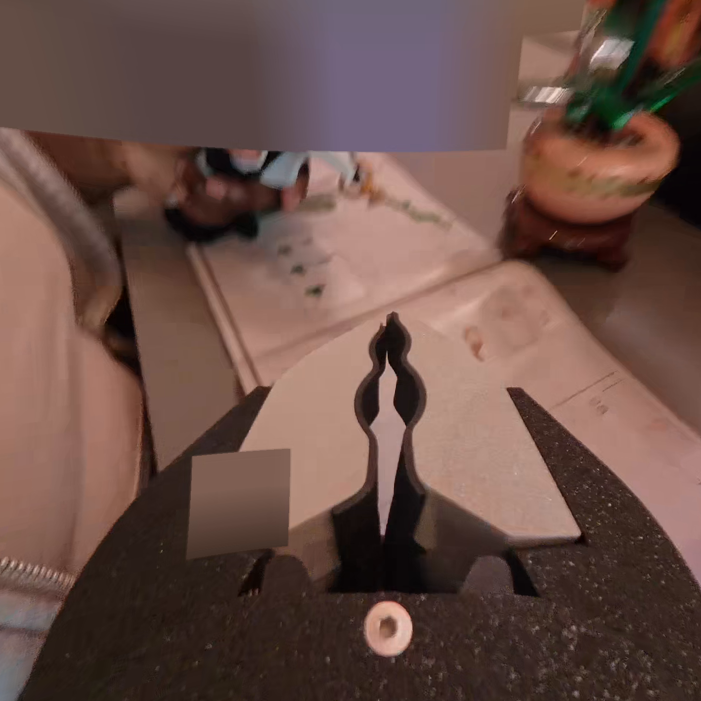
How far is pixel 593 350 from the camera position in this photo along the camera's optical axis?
8.02 inches

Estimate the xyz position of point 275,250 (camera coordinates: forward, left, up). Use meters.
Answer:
(0.271, 0.047, 0.066)

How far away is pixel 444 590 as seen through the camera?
0.143 meters

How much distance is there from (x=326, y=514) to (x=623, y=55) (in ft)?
0.931

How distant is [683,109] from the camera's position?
248 millimetres

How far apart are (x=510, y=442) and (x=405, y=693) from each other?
47mm

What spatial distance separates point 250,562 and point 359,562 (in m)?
0.104

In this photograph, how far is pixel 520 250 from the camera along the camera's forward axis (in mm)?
242

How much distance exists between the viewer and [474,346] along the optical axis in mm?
210

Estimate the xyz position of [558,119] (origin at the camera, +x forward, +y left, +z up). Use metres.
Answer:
(0.219, -0.122, 0.133)

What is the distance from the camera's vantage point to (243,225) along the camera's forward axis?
10.98 inches

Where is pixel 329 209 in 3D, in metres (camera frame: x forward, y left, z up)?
(0.298, 0.012, 0.104)

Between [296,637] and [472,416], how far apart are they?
52 millimetres

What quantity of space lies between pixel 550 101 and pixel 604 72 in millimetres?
39

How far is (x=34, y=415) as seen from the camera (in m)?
0.148

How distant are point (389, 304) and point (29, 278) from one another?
164 mm

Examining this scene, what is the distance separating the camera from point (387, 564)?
15.0 cm

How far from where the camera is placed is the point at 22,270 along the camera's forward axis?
178mm
